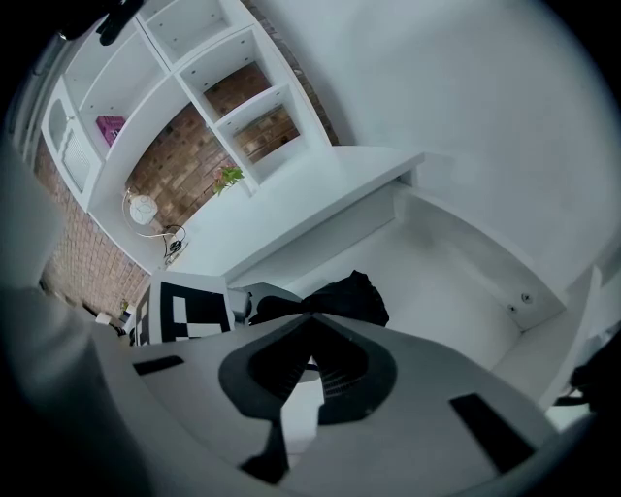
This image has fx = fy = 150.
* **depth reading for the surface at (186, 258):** 17.6 inches
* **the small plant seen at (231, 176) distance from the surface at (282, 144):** 15.3 inches
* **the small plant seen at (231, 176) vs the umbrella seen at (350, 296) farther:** The small plant
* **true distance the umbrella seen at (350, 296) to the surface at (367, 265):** 4.8 inches
